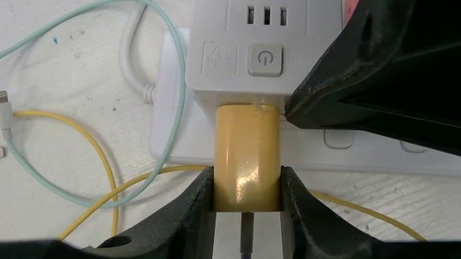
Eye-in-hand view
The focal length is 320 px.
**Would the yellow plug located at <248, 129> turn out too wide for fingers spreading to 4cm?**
no

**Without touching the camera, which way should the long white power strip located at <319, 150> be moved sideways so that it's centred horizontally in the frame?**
left

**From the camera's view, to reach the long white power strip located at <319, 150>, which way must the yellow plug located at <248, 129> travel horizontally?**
right

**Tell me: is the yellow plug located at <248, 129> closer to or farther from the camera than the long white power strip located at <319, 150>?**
closer

